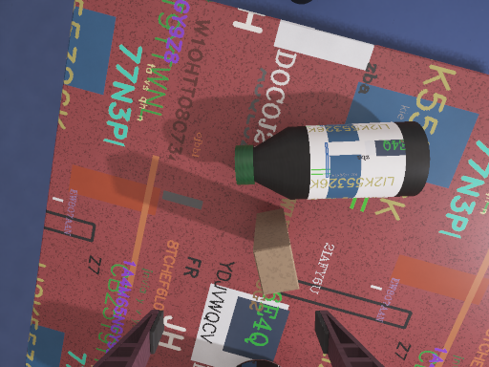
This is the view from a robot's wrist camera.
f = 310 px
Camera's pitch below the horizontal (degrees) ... 78°
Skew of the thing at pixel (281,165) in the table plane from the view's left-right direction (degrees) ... 3°
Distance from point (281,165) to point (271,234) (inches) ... 2in
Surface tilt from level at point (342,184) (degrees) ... 29°
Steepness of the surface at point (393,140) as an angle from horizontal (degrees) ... 36°
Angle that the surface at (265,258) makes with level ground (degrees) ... 0°
